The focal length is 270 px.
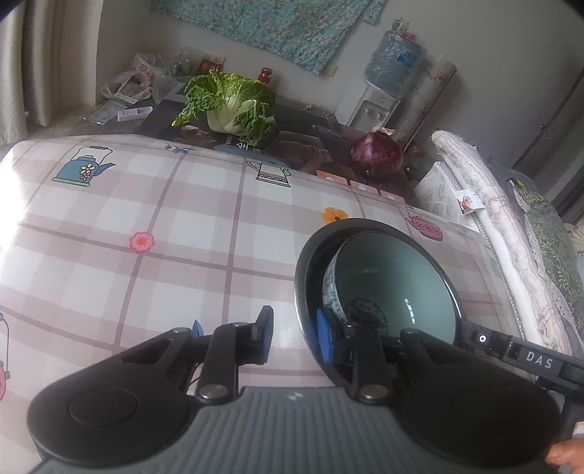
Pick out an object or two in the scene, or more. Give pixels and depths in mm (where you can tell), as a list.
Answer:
- green bowl (394, 284): 207 mm
- leafy cabbage (230, 106): 363 mm
- metal bowl (303, 263)
- big purple onion (378, 157): 430 mm
- large water bottle (394, 62)

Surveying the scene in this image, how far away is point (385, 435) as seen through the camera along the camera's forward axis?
0.044m

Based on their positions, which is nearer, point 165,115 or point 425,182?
point 165,115

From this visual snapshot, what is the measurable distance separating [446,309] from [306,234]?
14.7cm

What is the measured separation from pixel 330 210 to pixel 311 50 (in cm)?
162.6

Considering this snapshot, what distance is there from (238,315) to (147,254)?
0.284ft

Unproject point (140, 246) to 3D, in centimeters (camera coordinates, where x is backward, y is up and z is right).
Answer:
(-19.3, 0.2, -12.2)

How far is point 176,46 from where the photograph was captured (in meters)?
1.264

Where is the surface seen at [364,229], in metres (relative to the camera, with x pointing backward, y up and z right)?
(-0.216, 0.016, 0.057)

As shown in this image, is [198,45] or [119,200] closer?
[119,200]

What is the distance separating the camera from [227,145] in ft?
1.300

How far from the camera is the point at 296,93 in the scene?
164.6 centimetres

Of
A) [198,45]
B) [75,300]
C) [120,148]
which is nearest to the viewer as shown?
[75,300]

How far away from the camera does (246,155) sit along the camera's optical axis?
394 mm

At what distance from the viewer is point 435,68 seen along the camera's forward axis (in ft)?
4.294

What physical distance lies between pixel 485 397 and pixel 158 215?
24.6cm

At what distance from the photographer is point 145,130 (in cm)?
34.8

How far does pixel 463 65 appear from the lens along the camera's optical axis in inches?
51.35
